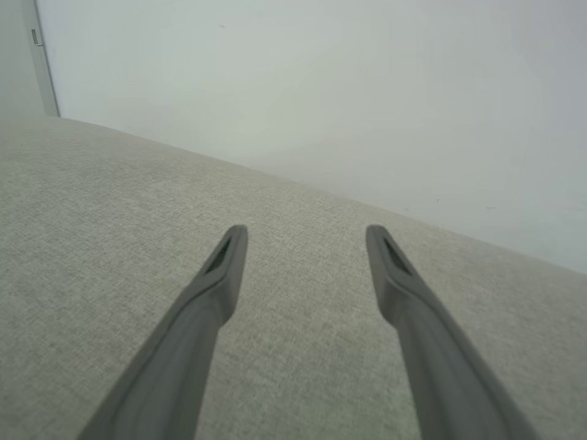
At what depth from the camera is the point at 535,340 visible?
0.521 ft

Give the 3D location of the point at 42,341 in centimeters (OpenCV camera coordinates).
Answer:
(-10.7, 5.2, 12.6)

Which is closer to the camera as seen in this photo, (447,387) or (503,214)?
(447,387)

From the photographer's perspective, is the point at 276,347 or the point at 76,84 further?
the point at 76,84

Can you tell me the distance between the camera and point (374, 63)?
1.368 feet

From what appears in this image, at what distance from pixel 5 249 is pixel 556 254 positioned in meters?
0.596

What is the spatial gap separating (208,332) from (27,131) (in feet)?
1.478

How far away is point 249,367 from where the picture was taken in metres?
0.127

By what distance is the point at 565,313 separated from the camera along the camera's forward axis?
0.186m

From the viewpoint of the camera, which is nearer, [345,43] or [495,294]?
[495,294]

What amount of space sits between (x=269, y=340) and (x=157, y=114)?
0.649 m

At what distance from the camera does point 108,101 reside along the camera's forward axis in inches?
27.79

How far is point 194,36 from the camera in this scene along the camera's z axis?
0.532 metres

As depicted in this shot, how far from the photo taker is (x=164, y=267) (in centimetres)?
17.3

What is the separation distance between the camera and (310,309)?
159 millimetres

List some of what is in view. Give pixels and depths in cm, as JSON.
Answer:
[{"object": "pale wall", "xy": [371, 92], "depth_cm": 43.5}]

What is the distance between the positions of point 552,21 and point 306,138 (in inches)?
13.82

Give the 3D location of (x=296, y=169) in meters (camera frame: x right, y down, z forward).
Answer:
(0.005, -0.093, 0.543)
